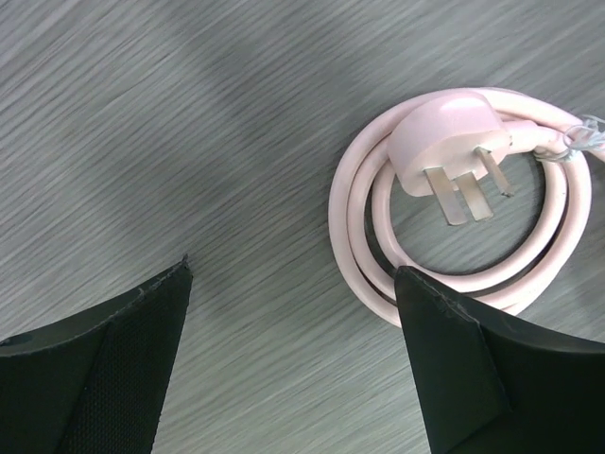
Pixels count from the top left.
1. Can you tell if the surface at column 60, row 436 is more than 3 centimeters away from the camera? Answer yes or no.
Yes
2. Can you see whether the surface at column 348, row 113 or the plug near column 440, row 137 is farther from the camera?
surface at column 348, row 113
3. Along the viewing direction, how far away is the surface at column 298, row 13 in cm? Digits only.
12.9
4. I need to know: is the surface at column 184, row 95 over 19 centimeters from the camera? Answer yes or no.
No
5. Compute the depth of the surface at column 307, row 218 in camera coordinates. Measure in cm. Digits only.
14.8
